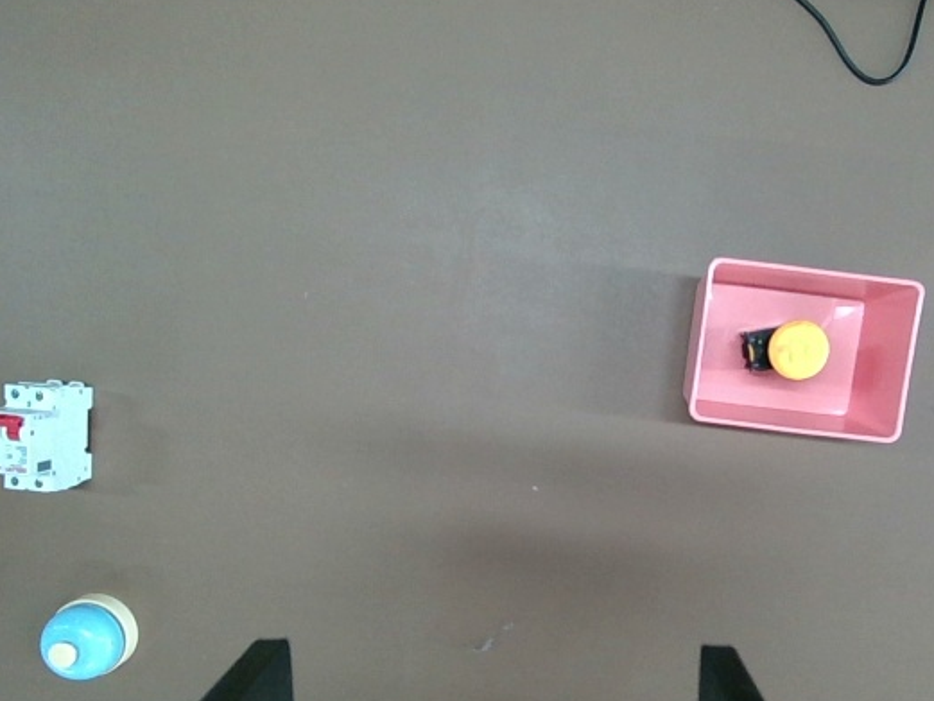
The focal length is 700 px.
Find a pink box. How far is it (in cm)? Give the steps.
Pixel: (868, 316)
Edge pixels: (690, 337), (911, 364)
Span in the image = sqrt((911 - 690)**2 + (364 - 337)**2) = 223 px
Actual span ~ 15.0 cm
Distance = focal length * actual span / span in the image = 700 * 15.0 / 223 = 47.1 cm
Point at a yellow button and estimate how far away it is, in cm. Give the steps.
Pixel: (800, 345)
Edge pixels: (768, 350), (829, 350)
Span in the image = 829 - 768 = 61 px
Actual span ~ 3.8 cm
Distance = focal length * actual span / span in the image = 700 * 3.8 / 61 = 43.6 cm
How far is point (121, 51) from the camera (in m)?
0.509
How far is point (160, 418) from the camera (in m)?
0.540
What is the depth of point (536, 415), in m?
0.537
